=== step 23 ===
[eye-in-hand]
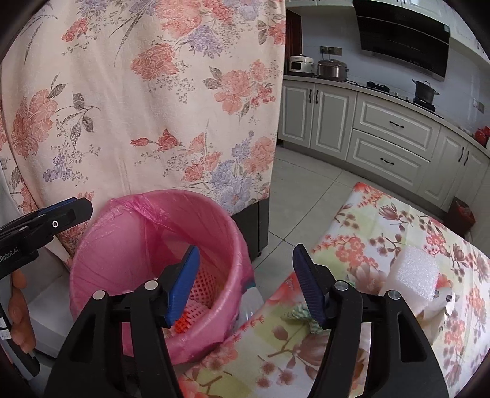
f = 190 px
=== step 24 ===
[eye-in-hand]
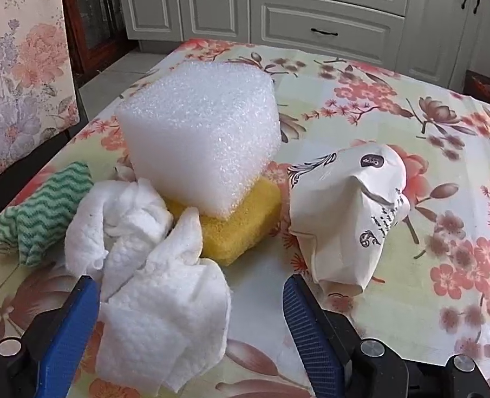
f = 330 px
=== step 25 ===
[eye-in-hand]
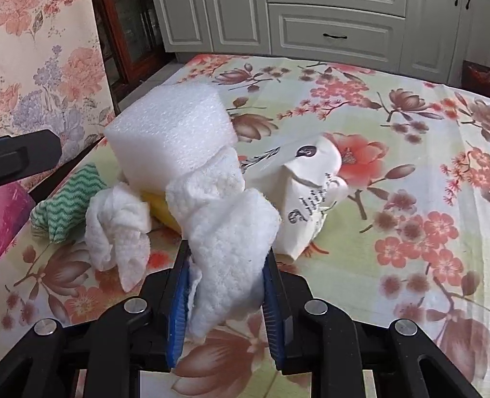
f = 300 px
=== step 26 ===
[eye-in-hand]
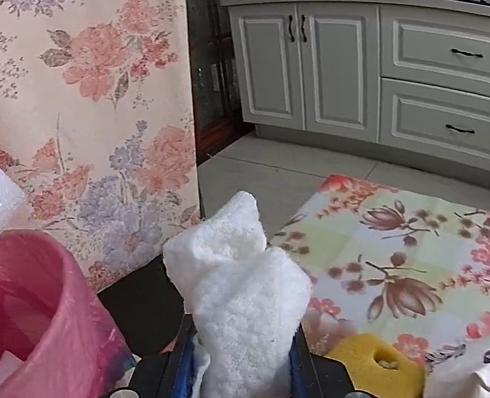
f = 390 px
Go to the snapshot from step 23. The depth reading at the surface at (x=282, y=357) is 15 cm.
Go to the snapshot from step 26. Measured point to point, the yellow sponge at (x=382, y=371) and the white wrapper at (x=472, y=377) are 6 cm apart.
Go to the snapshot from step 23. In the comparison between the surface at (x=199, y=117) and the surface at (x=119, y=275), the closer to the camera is the surface at (x=119, y=275).
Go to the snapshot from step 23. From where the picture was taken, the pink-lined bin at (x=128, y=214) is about 27 cm away.
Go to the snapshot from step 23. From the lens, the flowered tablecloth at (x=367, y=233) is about 28 cm away.
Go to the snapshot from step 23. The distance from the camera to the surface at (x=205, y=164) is 41 cm.
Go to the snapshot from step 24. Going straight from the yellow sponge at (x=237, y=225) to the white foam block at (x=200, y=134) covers 5 cm.
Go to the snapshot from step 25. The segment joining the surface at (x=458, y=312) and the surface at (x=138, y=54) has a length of 222 cm.
